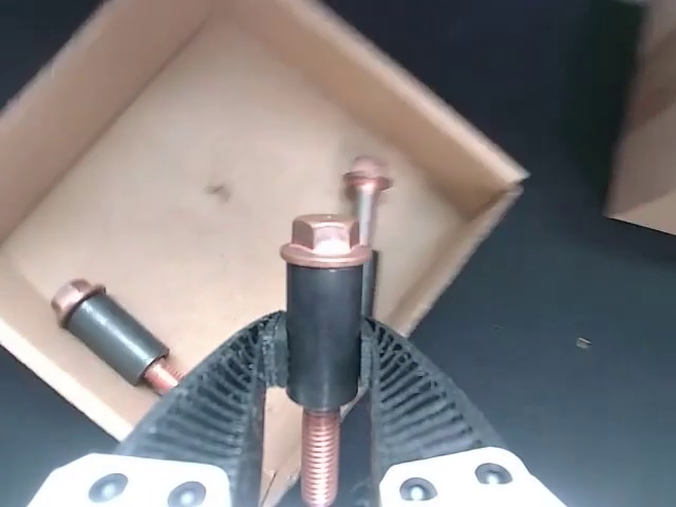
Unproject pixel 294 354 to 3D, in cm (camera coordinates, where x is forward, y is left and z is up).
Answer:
(12.3, 1.5, -2.6)

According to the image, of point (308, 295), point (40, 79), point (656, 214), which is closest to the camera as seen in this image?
point (308, 295)

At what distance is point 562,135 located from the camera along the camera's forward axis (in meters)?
0.233

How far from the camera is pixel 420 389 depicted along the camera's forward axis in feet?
0.331

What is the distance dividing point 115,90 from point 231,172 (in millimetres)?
59

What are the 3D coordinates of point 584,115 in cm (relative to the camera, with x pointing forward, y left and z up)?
(23.5, -11.5, 6.8)

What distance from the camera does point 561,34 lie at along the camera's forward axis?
24.4 cm

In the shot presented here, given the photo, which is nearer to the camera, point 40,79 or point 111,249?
point 40,79

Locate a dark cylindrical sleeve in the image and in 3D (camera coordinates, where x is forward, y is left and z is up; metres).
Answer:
(320,316), at (0.118, 0.008, -0.016)

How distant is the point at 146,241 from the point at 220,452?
14.9cm

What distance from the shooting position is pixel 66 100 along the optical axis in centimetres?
18.9

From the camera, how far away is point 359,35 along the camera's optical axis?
0.771 ft

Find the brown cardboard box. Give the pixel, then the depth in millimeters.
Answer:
(212, 127), 224 millimeters

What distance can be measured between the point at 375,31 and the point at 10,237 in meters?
0.191

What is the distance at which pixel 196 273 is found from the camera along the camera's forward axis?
20.9 centimetres

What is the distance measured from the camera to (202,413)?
0.092 m

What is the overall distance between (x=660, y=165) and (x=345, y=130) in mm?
134

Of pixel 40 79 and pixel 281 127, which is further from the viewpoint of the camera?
pixel 281 127

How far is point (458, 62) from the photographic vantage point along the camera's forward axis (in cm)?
23.7
